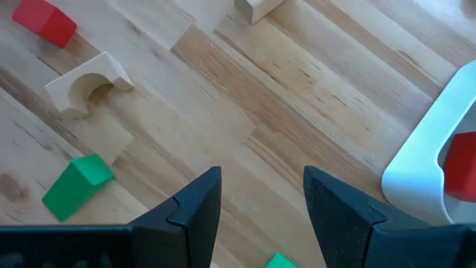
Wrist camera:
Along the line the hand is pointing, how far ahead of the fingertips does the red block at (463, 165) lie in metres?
0.104
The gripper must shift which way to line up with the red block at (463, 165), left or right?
right
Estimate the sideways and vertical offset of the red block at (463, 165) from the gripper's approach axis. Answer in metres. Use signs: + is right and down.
(0.195, 0.050)
